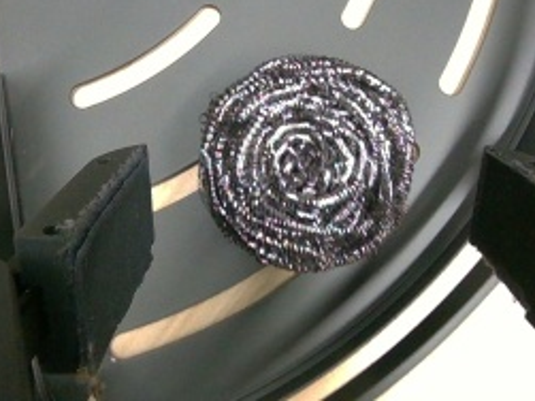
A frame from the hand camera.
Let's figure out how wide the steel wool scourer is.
Close to 5.4 cm.
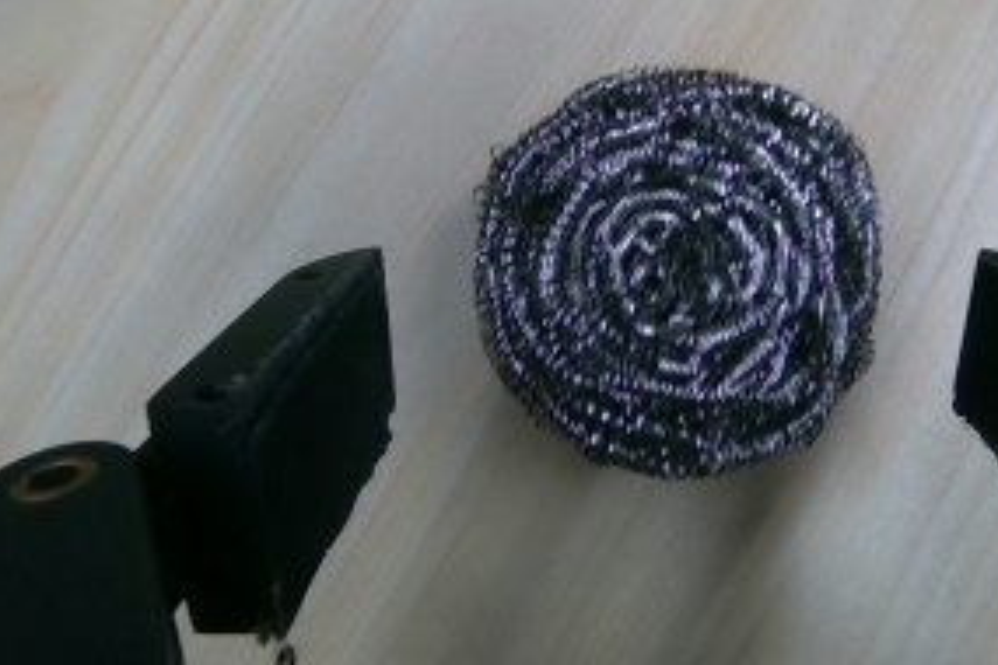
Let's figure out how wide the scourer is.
Close to 5.3 cm.
